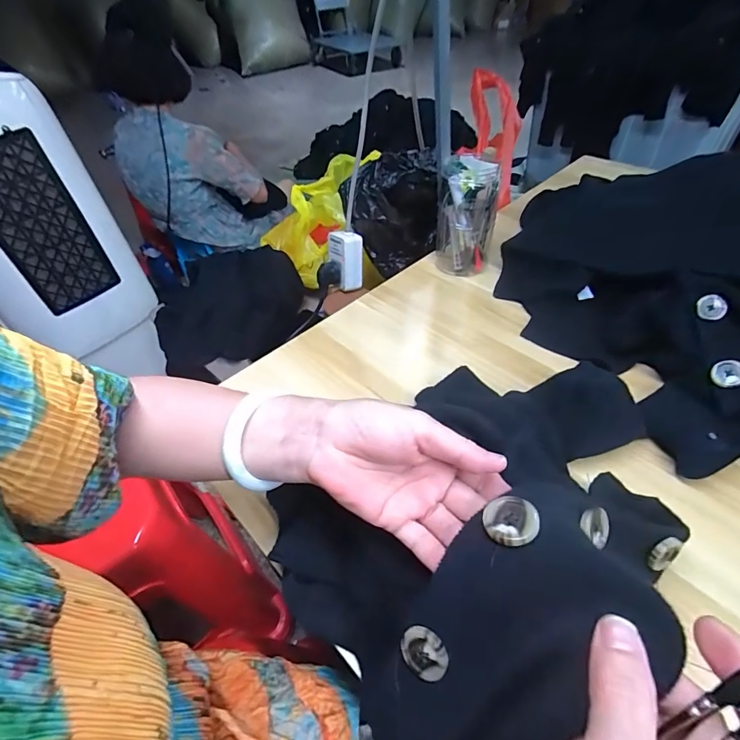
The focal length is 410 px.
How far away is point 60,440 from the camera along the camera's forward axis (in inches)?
8.28

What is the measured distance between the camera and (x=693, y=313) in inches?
16.91

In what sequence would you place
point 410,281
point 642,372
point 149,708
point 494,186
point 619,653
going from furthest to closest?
point 410,281
point 494,186
point 642,372
point 149,708
point 619,653

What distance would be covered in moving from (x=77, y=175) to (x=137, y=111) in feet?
1.38

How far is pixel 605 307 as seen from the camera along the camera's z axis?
523 mm

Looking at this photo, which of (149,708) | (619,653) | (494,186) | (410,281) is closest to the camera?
(619,653)

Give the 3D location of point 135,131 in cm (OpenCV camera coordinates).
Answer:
(-72.0, -73.2, 127.1)

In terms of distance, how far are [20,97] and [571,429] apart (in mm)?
1183

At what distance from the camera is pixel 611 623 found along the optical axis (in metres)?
0.16

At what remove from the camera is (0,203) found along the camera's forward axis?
0.87 meters

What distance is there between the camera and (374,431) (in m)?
0.23

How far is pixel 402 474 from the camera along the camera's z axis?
0.25 m

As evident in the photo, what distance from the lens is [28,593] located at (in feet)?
0.57

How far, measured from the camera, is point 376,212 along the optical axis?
0.64 m

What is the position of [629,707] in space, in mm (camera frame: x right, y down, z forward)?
(87, 113, 138)

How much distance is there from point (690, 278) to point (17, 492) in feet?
1.92

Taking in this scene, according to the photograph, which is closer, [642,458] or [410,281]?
[642,458]

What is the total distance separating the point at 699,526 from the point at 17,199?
1.28m

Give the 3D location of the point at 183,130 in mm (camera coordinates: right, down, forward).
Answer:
(-559, -718, 1242)

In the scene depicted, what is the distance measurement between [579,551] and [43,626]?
239mm

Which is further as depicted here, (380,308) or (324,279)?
(324,279)

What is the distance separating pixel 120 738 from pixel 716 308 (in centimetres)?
56.0
